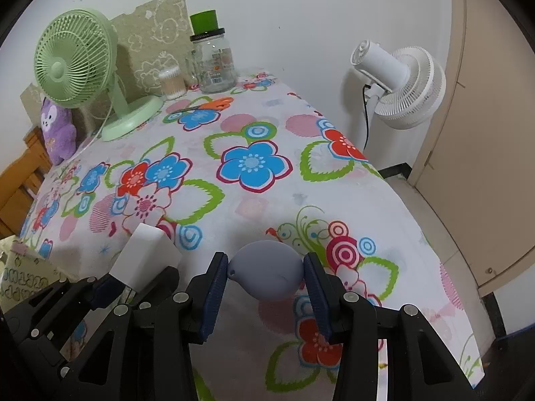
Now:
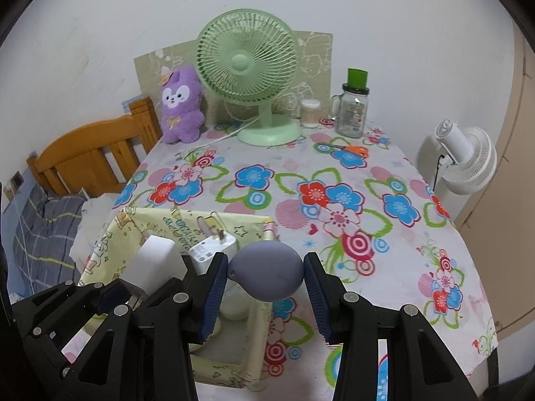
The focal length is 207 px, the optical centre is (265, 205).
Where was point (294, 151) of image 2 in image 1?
[140, 133]
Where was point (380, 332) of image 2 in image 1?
on the gripper
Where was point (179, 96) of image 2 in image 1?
[50, 117]
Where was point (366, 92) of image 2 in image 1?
[220, 32]
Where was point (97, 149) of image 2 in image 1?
[19, 189]
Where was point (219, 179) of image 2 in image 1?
[70, 191]
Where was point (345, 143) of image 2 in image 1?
[205, 101]
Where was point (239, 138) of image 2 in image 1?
[102, 138]
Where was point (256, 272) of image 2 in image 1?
moved
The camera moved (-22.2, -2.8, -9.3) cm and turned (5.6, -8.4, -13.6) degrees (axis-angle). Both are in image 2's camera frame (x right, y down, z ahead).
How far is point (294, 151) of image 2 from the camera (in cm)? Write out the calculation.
In image 1: (140, 133)
Lens distortion: too large to triangulate
Estimated depth ≈ 46.2 cm
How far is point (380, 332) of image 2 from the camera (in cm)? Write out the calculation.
In image 1: it moves with the camera, so can't triangulate
Estimated depth ≈ 6.3 cm
